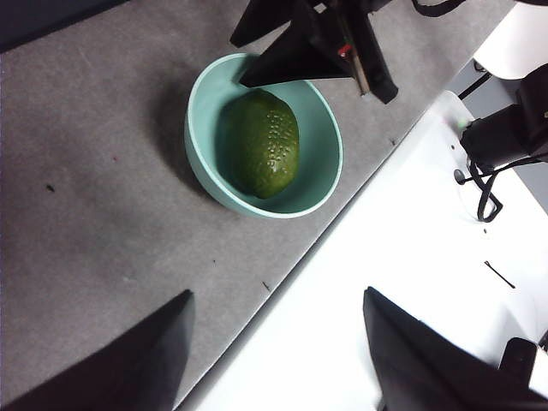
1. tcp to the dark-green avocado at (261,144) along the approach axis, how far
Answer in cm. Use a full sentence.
Depth-wise, along the approach, the dark-green avocado at (261,144) lies in front of the fingers by 15.7 centimetres.
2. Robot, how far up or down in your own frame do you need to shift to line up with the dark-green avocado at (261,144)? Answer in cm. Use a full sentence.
In the gripper frame, the vertical correction needed to align with the dark-green avocado at (261,144) is 1.8 centimetres up.
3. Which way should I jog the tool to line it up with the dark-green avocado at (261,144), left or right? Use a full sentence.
To line up with the dark-green avocado at (261,144), the gripper must shift left.
